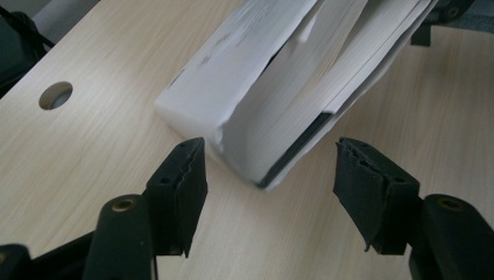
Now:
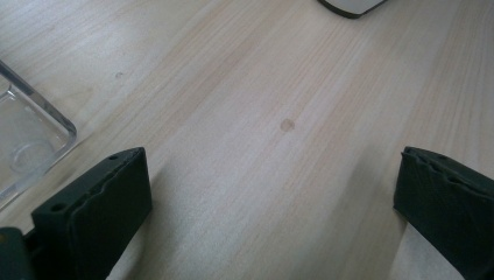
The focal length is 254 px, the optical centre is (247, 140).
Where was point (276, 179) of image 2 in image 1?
out of view
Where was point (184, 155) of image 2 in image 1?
out of view
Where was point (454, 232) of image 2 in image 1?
on the gripper
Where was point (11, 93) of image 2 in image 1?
out of view
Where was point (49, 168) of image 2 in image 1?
out of view
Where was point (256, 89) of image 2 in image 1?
out of view
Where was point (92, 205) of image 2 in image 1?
on the gripper
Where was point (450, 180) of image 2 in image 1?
on the gripper
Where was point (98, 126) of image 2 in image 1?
out of view
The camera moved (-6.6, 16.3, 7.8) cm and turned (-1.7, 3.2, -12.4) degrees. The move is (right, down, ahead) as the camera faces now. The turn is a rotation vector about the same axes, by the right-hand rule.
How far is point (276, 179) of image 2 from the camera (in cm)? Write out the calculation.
Same point in image 1: out of view, so can't triangulate
Depth ≈ 10.0 cm
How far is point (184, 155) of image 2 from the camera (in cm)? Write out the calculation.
Same point in image 1: out of view, so can't triangulate
Depth ≈ 10.4 cm
